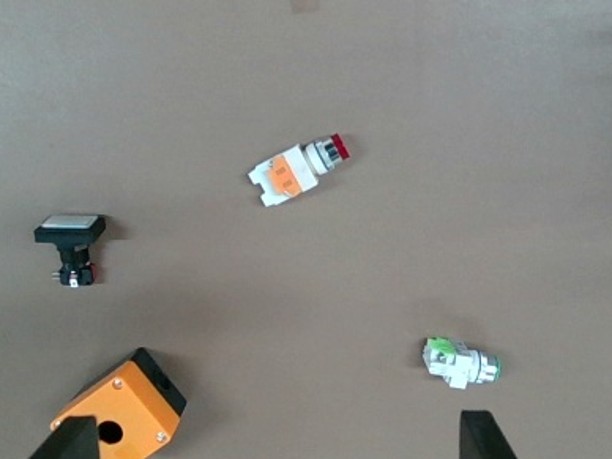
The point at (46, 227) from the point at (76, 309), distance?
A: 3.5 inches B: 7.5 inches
A
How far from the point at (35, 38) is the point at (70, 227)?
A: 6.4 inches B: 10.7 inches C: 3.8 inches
A
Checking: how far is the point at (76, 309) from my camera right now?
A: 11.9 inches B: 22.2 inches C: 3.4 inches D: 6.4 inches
B
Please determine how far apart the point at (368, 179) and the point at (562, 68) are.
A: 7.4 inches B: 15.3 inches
A
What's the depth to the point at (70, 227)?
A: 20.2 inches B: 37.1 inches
A
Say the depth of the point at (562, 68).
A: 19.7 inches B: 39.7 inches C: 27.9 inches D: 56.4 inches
A
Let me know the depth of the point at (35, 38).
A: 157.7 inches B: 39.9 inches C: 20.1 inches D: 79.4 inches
C
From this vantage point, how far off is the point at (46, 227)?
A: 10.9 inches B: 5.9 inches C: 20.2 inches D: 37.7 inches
C
